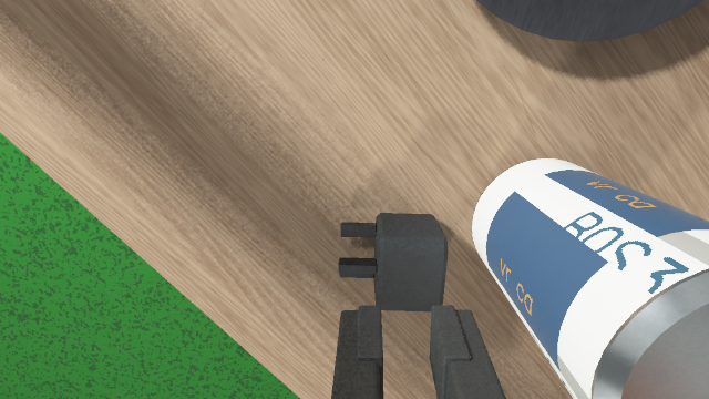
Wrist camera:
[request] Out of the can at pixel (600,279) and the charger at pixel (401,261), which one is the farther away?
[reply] The charger.
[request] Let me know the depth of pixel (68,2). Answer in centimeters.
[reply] 18.6 cm.
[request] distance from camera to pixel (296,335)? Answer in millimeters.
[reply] 234 mm.
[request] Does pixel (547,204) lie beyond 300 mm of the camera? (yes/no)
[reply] No.
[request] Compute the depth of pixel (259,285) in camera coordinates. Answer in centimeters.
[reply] 22.6 cm.
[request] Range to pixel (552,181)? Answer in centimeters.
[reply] 16.7 cm.
